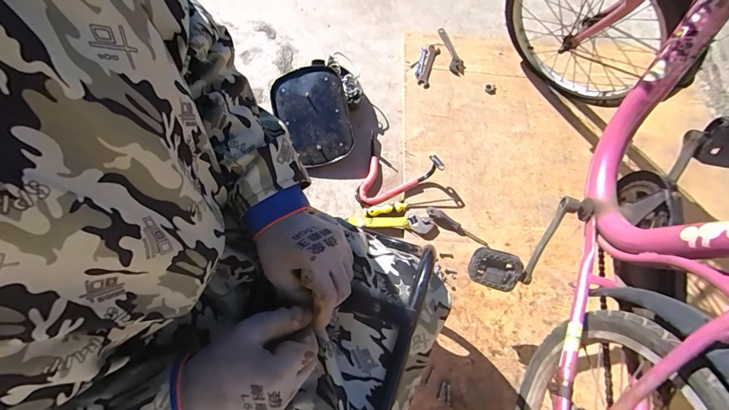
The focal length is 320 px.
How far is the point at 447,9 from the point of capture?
45.73 inches

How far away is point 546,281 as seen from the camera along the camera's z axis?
0.832m

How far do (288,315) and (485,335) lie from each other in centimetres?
62.5

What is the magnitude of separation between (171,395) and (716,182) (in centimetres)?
144.6

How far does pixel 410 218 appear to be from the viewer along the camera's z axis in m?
0.854

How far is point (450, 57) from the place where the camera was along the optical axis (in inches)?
41.54

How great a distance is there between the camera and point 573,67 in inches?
40.84

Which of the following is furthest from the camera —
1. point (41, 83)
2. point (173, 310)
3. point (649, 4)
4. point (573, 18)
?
point (573, 18)

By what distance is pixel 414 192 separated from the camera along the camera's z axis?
2.944 feet

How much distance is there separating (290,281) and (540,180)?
85.1 centimetres

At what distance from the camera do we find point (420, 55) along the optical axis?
106.2 centimetres

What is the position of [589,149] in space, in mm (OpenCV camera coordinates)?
(686, -168, 977)

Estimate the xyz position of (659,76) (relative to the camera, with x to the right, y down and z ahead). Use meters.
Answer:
(0.499, -0.217, 0.541)

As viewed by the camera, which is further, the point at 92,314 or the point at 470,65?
the point at 470,65

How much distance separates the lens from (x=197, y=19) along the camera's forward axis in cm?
35.2

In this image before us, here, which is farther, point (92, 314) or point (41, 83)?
point (92, 314)

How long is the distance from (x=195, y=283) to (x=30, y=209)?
0.458 feet

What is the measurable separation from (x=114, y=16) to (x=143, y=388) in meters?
0.280

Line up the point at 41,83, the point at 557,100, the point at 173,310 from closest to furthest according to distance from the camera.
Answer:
the point at 41,83, the point at 173,310, the point at 557,100

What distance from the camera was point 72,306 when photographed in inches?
7.63

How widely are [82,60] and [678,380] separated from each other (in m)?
0.616

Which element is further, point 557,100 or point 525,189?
point 557,100

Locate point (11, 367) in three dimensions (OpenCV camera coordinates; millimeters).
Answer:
(-196, 90, 178)
